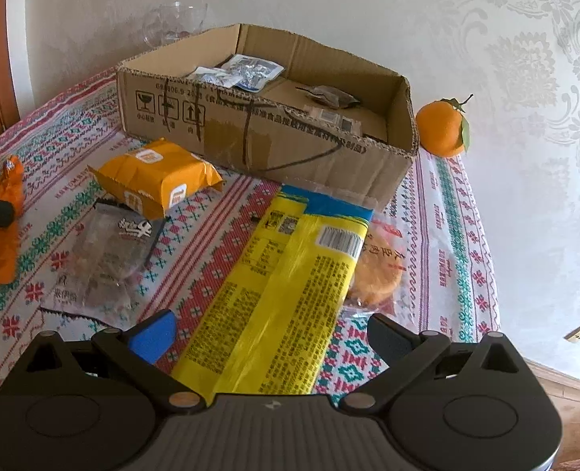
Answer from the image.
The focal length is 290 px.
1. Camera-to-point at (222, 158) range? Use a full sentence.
Measured from the camera, the point at (222, 158) is 22.9 centimetres away.
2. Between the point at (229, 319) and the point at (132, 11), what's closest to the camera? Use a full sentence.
Of the point at (229, 319) and the point at (132, 11), the shallower in depth is the point at (229, 319).
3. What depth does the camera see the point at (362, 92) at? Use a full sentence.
Looking through the camera, the point at (362, 92) is about 37.7 centimetres away.
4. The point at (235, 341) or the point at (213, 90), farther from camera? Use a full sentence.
Comparing the point at (213, 90) and the point at (235, 341), the more distant object is the point at (213, 90).
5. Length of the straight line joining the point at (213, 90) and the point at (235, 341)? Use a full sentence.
Going straight from the point at (213, 90) to the point at (235, 341) covers 16.3 centimetres.
